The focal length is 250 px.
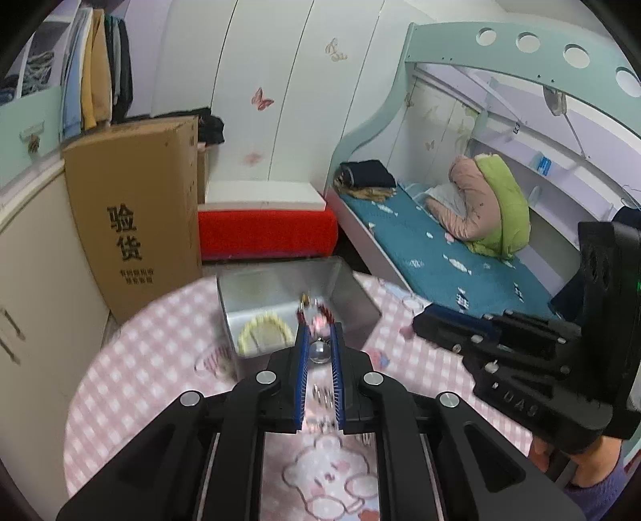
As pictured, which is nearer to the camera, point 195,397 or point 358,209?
point 195,397

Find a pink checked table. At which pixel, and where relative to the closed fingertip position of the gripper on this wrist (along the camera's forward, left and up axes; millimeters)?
[132, 385], offset (44, 191, -83)

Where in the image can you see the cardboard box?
(136, 217)

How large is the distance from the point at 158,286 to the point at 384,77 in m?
1.67

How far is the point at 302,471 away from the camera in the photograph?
162 millimetres

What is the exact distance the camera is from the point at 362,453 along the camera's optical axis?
0.18 meters

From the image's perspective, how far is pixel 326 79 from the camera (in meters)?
1.12

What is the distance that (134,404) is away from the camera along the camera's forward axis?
0.528 feet

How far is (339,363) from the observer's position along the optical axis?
0.09m

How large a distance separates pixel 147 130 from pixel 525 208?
6.139ft

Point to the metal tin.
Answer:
(281, 289)

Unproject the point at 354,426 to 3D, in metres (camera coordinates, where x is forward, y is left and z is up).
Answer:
(0.066, -0.010, -0.049)

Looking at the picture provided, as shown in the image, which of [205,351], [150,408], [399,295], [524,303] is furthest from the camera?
[524,303]

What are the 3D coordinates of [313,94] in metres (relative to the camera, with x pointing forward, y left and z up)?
(1.167, 0.051, 0.999)

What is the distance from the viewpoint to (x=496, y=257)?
1.29 meters

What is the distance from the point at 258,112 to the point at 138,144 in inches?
34.13

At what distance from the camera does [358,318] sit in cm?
27.2

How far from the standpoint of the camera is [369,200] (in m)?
1.41

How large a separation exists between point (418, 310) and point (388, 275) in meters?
0.70

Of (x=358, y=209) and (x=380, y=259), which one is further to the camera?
(x=358, y=209)
